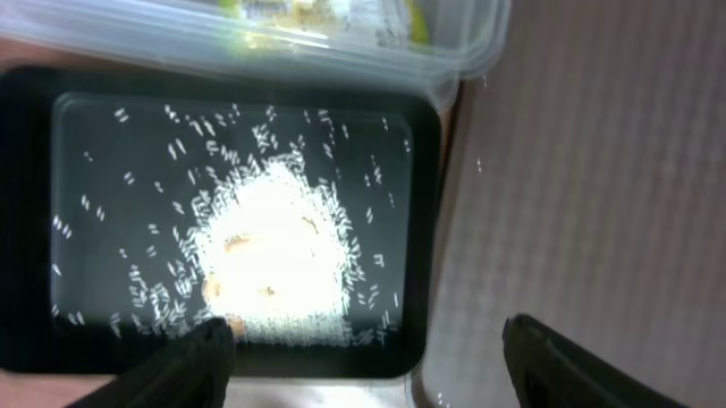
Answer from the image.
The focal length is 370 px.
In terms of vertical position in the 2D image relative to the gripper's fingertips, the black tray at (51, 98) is further up.
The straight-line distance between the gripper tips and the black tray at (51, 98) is 275 mm.
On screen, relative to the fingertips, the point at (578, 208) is higher.
